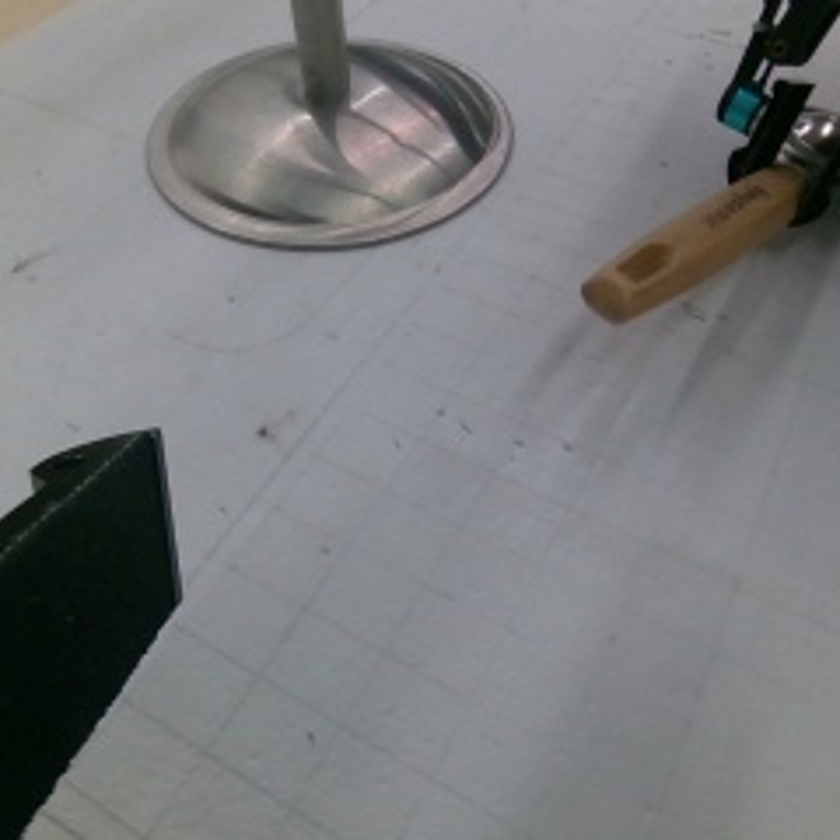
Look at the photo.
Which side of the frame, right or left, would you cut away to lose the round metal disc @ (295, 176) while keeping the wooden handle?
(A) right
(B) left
B
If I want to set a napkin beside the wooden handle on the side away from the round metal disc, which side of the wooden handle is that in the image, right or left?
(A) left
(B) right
B
